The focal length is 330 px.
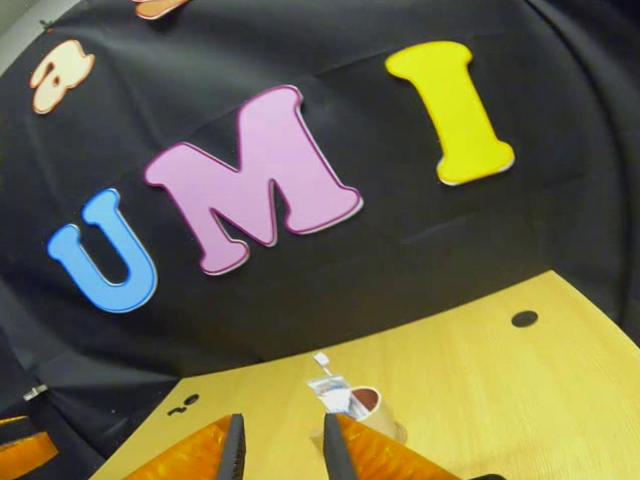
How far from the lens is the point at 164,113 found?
1.806ft

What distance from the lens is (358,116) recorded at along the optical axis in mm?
546

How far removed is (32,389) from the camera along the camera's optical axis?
2.185ft

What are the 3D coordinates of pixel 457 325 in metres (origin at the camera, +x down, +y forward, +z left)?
(0.193, 0.614, -0.297)

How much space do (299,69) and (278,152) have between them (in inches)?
7.44

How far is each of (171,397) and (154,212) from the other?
61.6cm

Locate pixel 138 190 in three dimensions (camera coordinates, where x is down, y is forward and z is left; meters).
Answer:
(-0.131, 0.599, 0.378)

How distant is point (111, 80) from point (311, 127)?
18.27 inches

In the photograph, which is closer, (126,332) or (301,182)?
(301,182)

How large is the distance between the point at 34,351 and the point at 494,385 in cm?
133.5

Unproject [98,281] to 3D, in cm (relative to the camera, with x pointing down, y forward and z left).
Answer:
(10.9, 68.2, 56.6)

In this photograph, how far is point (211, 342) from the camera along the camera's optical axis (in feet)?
2.46

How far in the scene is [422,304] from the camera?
0.68 metres

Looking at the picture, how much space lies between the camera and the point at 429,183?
1.892 feet

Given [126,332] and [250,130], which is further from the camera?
[126,332]

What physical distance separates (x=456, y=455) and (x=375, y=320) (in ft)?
1.35

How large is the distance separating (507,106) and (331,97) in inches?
13.77

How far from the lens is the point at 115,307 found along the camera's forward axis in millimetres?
710

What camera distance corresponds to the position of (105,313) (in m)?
0.72

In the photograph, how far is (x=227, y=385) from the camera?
28.40 inches
